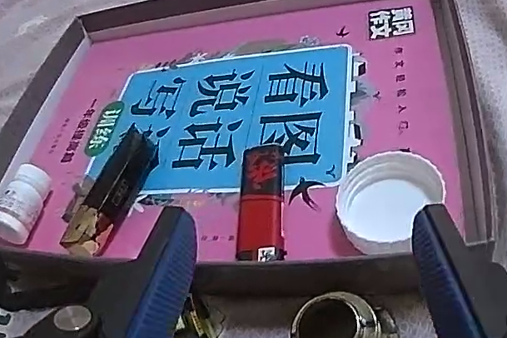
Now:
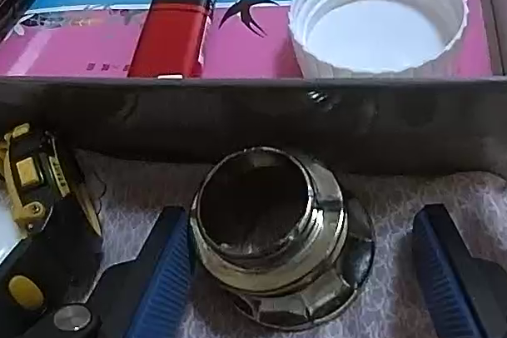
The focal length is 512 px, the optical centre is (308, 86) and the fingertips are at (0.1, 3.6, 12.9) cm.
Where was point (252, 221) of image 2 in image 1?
[328, 333]
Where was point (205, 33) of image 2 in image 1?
[281, 215]
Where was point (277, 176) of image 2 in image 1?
[337, 310]
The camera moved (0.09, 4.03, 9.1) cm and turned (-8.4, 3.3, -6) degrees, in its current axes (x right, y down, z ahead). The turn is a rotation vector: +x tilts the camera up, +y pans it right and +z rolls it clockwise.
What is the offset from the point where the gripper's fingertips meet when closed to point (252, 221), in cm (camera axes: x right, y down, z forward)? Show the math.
Match in image 1: (328, 333)
Lens distortion: too large to triangulate
Depth by eye: about 10.9 cm
Right of the camera = (x - centre x) * depth / focal length = (252 - 308) * 10.9 / 512 = -1.2 cm
Down from the camera = (y - centre y) * depth / focal length = (221 - 86) * 10.9 / 512 = 2.9 cm
Offset = (right, down, depth) - fingertips = (-1.2, 2.9, 10.9) - (0.1, 3.6, 12.9) = (-1.3, -0.7, -2.0) cm
Between the fingers? maybe
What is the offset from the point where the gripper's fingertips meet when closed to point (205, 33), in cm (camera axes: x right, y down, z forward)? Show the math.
Match in image 1: (281, 215)
Lens distortion: small
With the camera's turn undone = (281, 215) rotated by (8.4, -3.3, 6) degrees = (243, 133)
Disparity in y = 133 - 33 = 100 px
Pixels from centre = 133 - 86 = 47 px
Depth = (focal length * move down - pixels from centre * move ahead) / disparity = (512 * 4.03 - 47 * 9.1) / 100 = (2063.36 - 427.7) / 100 = 1635.66 / 100 = 16.4 cm
Right of the camera = (x - centre x) * depth / focal length = (205 - 308) * 16.4 / 512 = -3.3 cm
Down from the camera = (y - centre y) * depth / focal length = (33 - 86) * 16.4 / 512 = -1.7 cm
Offset = (right, down, depth) - fingertips = (-3.3, -1.7, 16.4) - (0.1, 3.6, 12.9) = (-3.4, -5.3, 3.5) cm
Between the fingers? no
